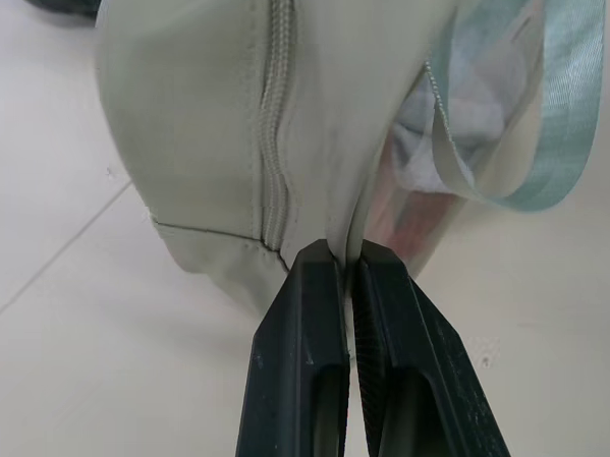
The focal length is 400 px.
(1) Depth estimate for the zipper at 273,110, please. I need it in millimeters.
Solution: Depth: 101 millimeters.
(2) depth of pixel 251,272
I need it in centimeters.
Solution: Looks like 15.3 centimeters.
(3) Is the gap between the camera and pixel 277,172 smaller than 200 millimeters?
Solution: yes
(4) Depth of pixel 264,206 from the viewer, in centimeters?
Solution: That's 12.5 centimeters.
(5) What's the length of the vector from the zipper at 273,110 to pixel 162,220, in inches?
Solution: About 2.7 inches, straight-line.
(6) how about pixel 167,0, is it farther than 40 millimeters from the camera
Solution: yes
